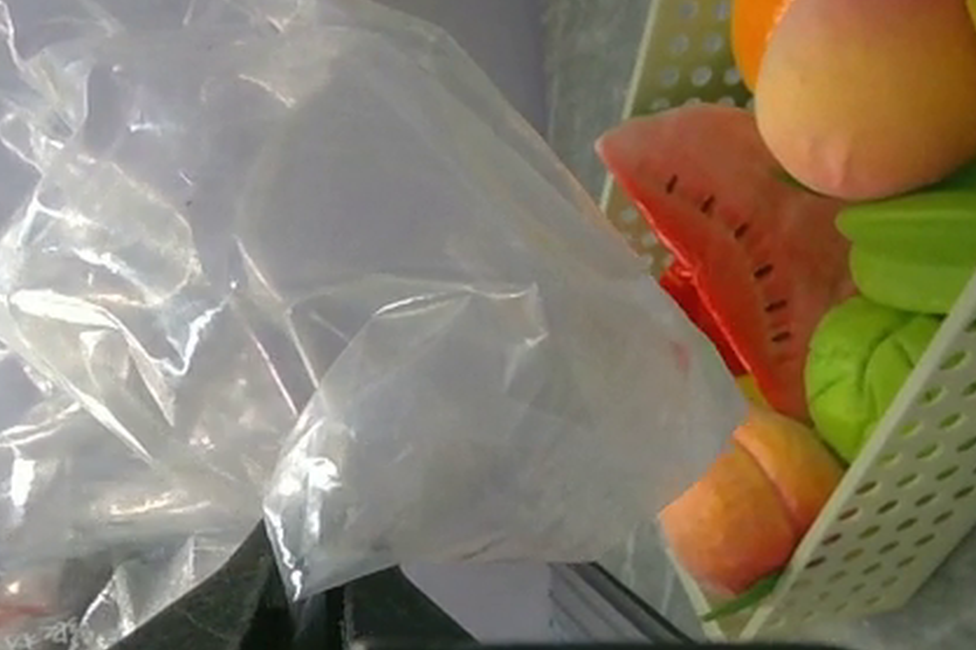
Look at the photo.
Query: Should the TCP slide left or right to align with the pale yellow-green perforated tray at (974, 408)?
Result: The pale yellow-green perforated tray at (974, 408) lies to the gripper's right.
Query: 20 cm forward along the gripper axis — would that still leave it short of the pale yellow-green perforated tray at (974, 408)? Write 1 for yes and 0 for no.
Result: 0
